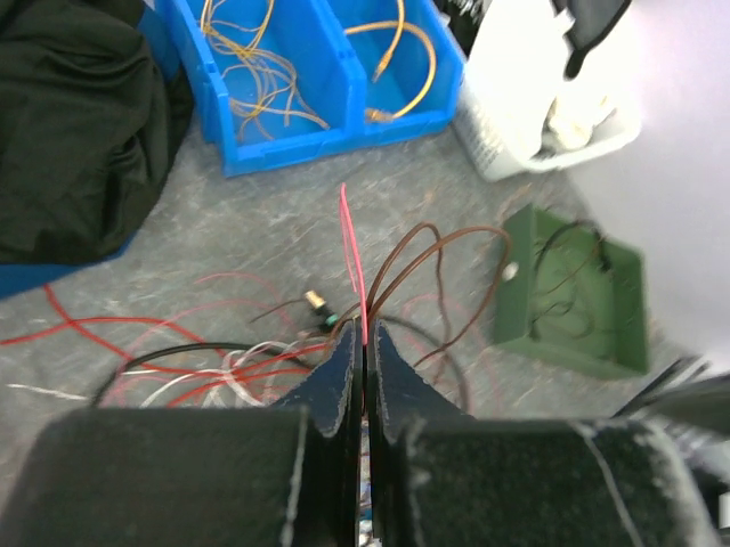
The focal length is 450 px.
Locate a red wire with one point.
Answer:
(351,244)

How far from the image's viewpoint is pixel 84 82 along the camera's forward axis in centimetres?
33.7

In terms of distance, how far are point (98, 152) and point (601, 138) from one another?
0.633 metres

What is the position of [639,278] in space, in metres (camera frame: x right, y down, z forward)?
(0.371, 0.005, 0.614)

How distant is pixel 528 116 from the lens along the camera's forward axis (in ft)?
1.903

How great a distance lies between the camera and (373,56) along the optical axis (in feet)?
2.034

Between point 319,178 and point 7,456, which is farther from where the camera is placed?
point 319,178

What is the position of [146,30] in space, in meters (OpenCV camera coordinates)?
(-0.212, -0.231, 0.416)

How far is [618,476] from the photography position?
3.1 cm

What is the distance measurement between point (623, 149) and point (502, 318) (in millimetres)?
352

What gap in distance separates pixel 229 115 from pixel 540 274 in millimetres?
443

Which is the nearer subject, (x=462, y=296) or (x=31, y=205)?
(x=31, y=205)

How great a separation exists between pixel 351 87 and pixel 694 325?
24.21 inches

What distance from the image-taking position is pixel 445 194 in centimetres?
60.9

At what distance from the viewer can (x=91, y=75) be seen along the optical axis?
33.8 centimetres

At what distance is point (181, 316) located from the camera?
0.439 meters

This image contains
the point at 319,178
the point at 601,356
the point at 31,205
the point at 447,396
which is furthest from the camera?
the point at 601,356

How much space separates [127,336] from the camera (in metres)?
0.416
